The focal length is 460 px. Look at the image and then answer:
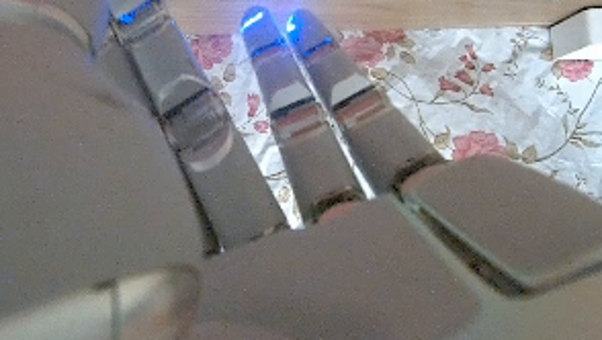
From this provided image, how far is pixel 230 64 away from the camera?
0.60m

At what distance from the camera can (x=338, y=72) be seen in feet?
0.48

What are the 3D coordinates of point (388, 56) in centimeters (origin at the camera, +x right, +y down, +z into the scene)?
(11.4, -14.2, 62.0)

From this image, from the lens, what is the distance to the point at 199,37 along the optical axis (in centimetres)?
60.6

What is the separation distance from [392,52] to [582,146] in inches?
10.52

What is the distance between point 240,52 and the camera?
604 mm

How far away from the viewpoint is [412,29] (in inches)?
24.75

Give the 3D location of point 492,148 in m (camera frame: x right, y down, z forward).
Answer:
(0.235, -0.028, 0.603)

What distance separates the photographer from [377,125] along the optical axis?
0.13 m

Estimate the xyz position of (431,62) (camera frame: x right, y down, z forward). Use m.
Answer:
(0.171, -0.135, 0.625)

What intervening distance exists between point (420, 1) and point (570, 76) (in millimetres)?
256

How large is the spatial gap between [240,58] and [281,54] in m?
0.47

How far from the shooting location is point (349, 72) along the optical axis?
14.7 centimetres

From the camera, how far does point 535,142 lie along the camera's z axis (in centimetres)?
61.8

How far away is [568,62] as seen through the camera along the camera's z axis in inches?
25.66
